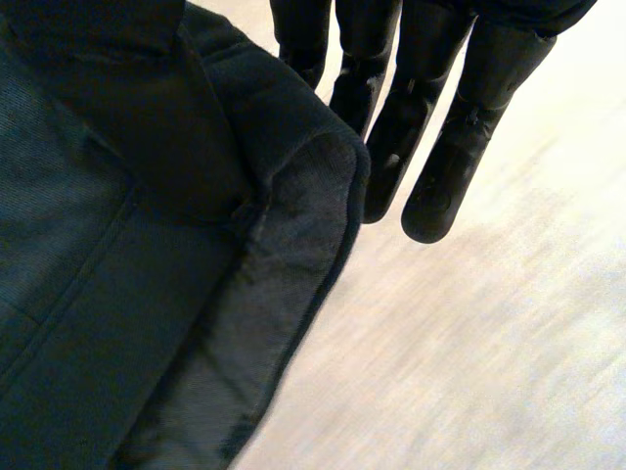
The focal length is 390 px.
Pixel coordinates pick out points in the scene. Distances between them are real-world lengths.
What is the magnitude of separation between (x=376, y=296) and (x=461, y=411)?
0.176 metres

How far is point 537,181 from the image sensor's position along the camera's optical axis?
0.532m

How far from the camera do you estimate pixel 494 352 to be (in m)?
0.488

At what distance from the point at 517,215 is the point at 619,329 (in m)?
0.182

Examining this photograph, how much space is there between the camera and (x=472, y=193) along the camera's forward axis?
54.0 cm

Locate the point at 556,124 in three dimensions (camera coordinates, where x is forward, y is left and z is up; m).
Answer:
(0.547, -0.353, 0.153)

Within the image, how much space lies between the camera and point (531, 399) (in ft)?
1.541

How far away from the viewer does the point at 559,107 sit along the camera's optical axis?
0.553 m

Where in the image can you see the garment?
[117,295]

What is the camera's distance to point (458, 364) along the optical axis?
1.610 feet

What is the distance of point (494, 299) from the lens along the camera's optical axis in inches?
19.82

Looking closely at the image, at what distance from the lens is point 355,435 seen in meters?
0.489

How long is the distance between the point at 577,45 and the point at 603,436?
0.536m

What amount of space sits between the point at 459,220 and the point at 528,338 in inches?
6.81

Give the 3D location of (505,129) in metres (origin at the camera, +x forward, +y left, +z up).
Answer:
(0.557, -0.284, 0.148)
